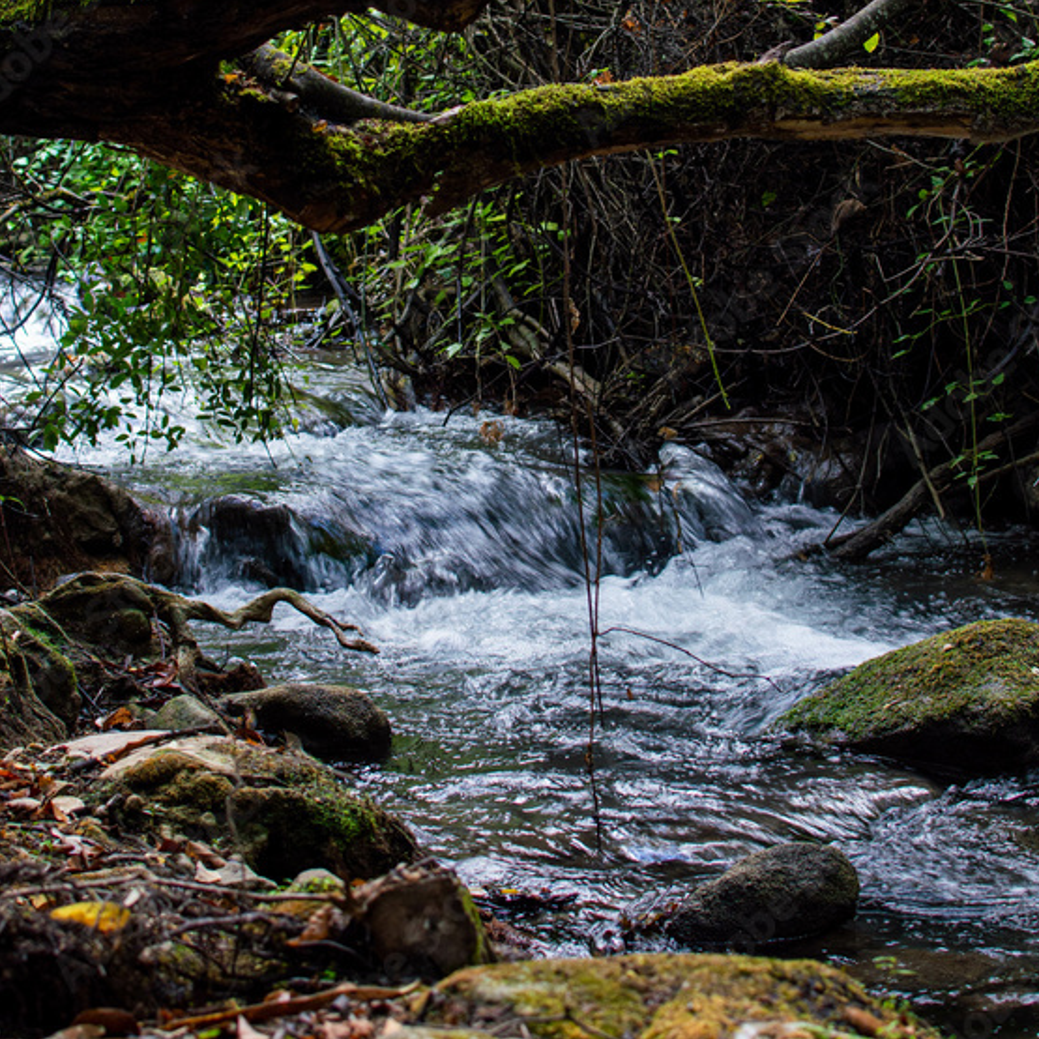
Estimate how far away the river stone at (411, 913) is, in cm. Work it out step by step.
Edges: (394, 868), (444, 976)
Physical size ≈ 23.3 cm
Apparent size = sqrt((444 - 394)^2 + (976 - 868)^2) = 119 px
Focal length ≈ 1280 px
Distance from the camera = focal length * physical size / apparent size = 1280 * 23.3 / 119 = 250.6 cm
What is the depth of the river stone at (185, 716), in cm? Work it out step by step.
Edges: (145, 720), (224, 724)
Physical size ≈ 26.0 cm
Apparent size = sqrt((224 - 145)^2 + (724 - 720)^2) = 79 px
Distance from the camera = focal length * physical size / apparent size = 1280 * 26.0 / 79 = 421.3 cm
